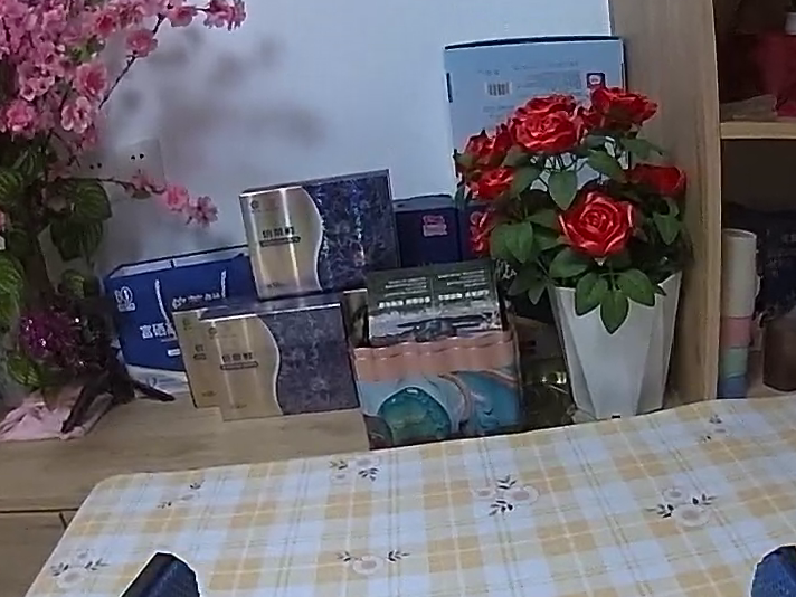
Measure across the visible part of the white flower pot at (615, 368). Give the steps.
Physical size ~ 13.6 cm
Edge pixels: (565, 354), (671, 343)
Size in pixels = sqrt((671 - 565)**2 + (354 - 343)**2) = 107 px
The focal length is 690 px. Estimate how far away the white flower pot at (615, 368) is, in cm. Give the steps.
Depth = focal length * physical size / size in pixels = 690 * 13.6 / 107 = 87.7 cm
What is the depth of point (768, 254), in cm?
106.7
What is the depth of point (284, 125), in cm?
104.2
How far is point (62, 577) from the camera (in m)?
0.60
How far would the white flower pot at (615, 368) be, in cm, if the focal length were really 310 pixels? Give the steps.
Depth = focal length * physical size / size in pixels = 310 * 13.6 / 107 = 39.4 cm
